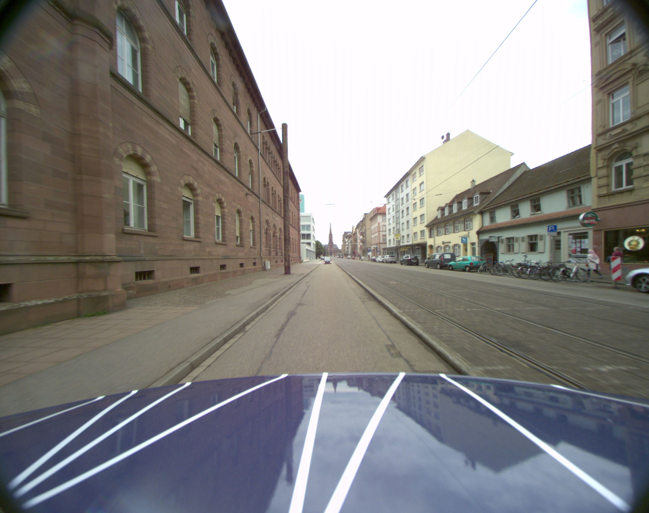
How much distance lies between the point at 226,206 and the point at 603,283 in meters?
21.5

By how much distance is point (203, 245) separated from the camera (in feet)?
41.0

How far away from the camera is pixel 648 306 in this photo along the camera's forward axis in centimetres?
668

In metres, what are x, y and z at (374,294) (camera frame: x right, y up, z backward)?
(1.92, -1.40, -9.04)

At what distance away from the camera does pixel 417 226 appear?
42.4 metres

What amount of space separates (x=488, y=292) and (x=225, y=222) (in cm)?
1489

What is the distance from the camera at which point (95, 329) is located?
509cm

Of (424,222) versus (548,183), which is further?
(424,222)

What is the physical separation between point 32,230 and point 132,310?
114 inches

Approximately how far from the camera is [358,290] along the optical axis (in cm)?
1084

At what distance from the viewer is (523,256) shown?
19.4 m

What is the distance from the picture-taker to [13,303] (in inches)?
174

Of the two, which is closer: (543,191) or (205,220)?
(205,220)

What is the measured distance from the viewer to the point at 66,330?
198 inches

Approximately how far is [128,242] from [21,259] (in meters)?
3.22

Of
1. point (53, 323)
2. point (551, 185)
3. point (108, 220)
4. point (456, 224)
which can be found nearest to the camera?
point (53, 323)

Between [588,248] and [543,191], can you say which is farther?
[543,191]

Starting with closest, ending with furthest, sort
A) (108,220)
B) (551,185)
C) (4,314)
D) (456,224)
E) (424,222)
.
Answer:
(4,314) < (108,220) < (551,185) < (456,224) < (424,222)

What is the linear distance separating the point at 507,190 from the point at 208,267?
98.5ft

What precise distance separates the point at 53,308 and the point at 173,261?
5.02 m

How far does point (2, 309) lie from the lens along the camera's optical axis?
436cm

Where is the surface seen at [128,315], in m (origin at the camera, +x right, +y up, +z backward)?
(-5.47, -1.55, -6.31)

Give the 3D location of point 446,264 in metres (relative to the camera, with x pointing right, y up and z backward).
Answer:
(12.66, -0.54, -23.83)
